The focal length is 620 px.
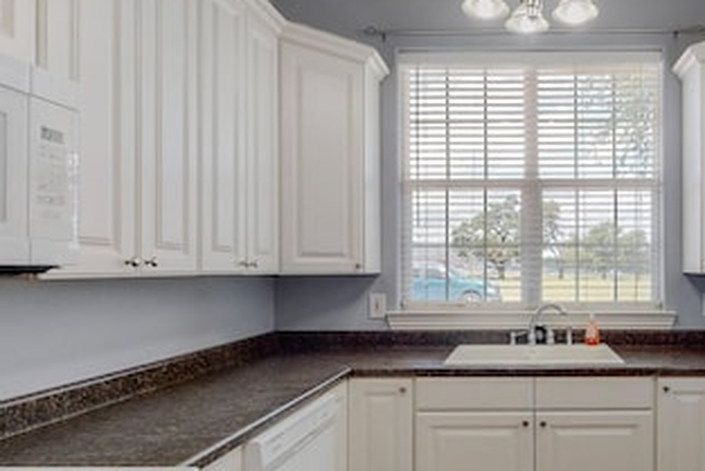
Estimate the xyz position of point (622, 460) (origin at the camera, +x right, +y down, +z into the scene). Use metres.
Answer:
(1.12, 0.94, 2.38)

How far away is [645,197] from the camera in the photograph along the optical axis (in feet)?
9.78

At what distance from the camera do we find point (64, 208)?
4.30 feet

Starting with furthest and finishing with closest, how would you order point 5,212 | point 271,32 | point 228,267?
point 271,32 → point 228,267 → point 5,212

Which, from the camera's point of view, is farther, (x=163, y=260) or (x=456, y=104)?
(x=456, y=104)

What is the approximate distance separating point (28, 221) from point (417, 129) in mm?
2287

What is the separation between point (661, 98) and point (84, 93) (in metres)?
2.54

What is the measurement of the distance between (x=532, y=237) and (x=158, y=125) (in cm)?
188

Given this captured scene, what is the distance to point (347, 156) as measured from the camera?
295cm

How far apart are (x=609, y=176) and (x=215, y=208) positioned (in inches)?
75.6

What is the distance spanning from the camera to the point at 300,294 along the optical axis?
10.8 ft

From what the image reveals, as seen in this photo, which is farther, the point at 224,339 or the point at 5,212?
the point at 224,339

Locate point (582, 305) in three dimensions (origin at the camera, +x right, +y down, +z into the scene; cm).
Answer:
(117, 35, 299)

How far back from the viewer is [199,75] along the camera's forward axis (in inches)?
88.8

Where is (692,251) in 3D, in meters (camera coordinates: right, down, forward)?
(1.60, 0.07, 2.68)

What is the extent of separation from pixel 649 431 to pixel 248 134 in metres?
2.03

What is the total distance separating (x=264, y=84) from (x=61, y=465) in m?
1.77

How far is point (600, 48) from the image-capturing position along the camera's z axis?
301 centimetres

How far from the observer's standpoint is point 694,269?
2664 mm

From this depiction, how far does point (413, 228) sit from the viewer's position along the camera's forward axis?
326 cm

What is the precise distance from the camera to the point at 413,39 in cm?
324

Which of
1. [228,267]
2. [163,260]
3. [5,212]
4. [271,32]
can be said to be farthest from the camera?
[271,32]

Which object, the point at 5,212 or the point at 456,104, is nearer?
the point at 5,212
